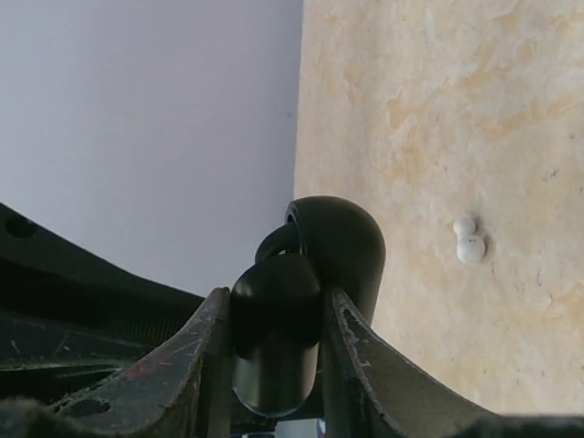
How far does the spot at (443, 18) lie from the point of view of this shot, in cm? It's roughly 36.0 centimeters from the lens.
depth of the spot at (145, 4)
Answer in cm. I'd say 72.2 centimeters.
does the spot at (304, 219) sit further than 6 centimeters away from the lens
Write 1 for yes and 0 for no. 1
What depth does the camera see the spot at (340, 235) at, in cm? About 14.0 centimeters.
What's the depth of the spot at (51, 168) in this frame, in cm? Roughly 75.3 centimeters.
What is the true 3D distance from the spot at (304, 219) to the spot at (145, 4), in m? Estimated: 0.675 meters.
